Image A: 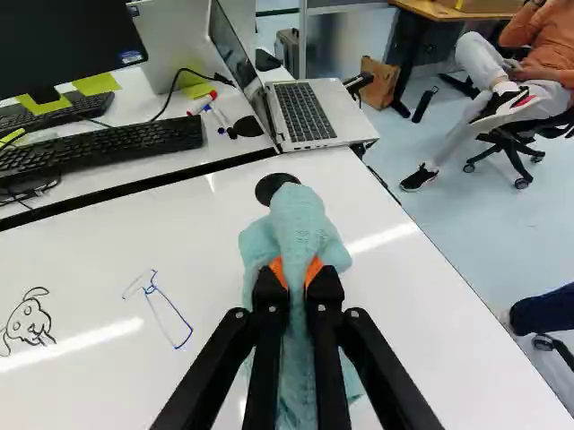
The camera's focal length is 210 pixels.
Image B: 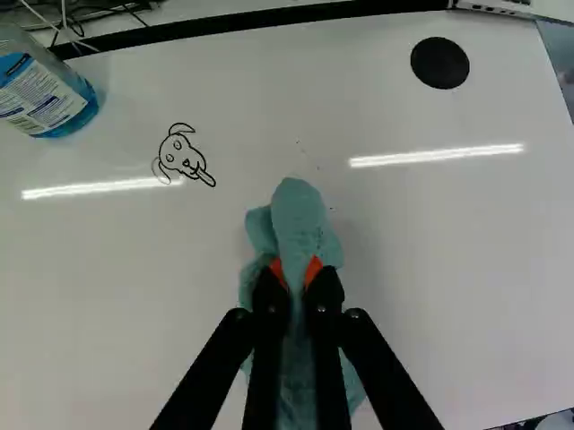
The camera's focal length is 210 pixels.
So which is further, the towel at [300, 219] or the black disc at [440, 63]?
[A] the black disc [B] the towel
A
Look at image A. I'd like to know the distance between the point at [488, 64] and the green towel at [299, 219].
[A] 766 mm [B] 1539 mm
B
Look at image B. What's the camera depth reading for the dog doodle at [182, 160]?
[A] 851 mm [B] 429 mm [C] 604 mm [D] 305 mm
D
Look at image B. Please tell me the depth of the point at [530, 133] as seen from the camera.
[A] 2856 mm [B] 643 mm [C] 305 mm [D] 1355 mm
C
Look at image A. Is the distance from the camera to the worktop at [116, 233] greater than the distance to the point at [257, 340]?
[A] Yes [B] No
A
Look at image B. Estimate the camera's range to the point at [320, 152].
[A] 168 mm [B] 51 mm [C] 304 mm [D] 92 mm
C
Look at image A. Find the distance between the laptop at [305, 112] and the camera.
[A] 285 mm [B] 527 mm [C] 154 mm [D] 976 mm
B
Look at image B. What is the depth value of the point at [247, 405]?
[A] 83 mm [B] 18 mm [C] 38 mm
A
